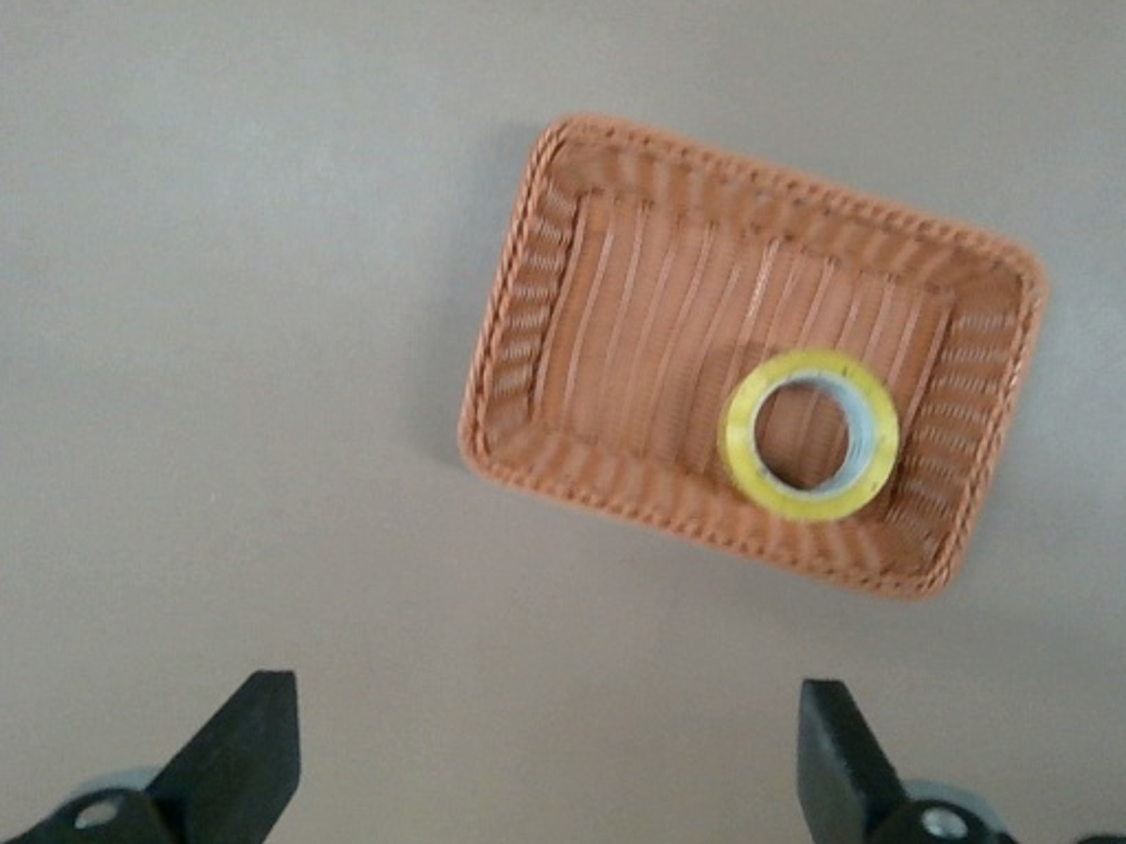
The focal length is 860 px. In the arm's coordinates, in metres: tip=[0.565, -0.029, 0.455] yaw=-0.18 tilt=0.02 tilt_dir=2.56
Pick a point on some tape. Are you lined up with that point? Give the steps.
Tape: pixel (841, 376)
Where the gripper would land: (602, 437)
Error right in the picture ≈ 0.158 m
Error up in the picture ≈ 0.045 m
Picture right, in the arm's axes = (cos(yaw), sin(yaw)) = (cos(-0.18), sin(-0.18)) = (0.984, -0.179)
Picture up, in the arm's axes = (-sin(yaw), cos(yaw)) = (0.179, 0.984)
Move = error right × picture right + error up × picture up = 0.158 × (0.984, -0.179) + 0.045 × (0.179, 0.984) = (0.164, 0.016) m
New position = tip + move = (0.565, -0.029) + (0.164, 0.016) = (0.729, -0.013) m
Length of the move = √(0.164² + 0.016²) = 0.165 m
Lined up (within 0.02 m)? 0.165 ≥ 0.02, so no
